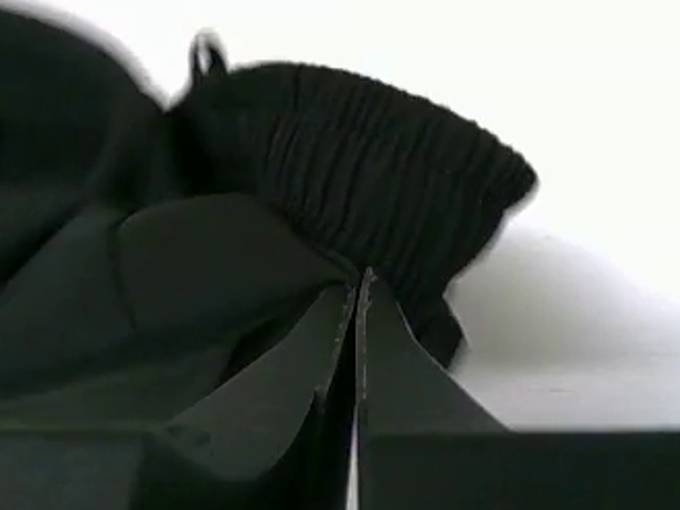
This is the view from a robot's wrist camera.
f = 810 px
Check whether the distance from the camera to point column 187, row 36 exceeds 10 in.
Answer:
Yep
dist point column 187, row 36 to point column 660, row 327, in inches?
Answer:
Around 13.5 in
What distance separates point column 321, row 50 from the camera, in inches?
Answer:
Around 19.3 in
